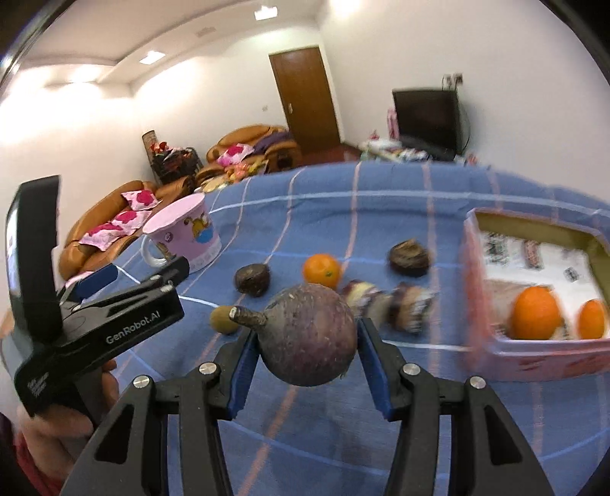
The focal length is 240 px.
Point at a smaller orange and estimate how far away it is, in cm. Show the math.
Location: (320, 269)
Endpoints: (303, 264), (341, 275)
Apparent span = sqrt((341 - 303)^2 + (275 - 264)^2) = 40 px
Actual span ≈ 3.5 cm
Depth = focal length * actual span / apparent span = 240 * 3.5 / 40 = 21.0 cm
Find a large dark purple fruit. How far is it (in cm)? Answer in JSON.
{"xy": [308, 340], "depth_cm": 8.6}
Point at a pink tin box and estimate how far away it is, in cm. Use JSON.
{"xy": [496, 357], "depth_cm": 9.3}
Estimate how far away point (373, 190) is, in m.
0.266
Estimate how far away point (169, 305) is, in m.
0.116
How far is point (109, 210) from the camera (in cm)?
203.8
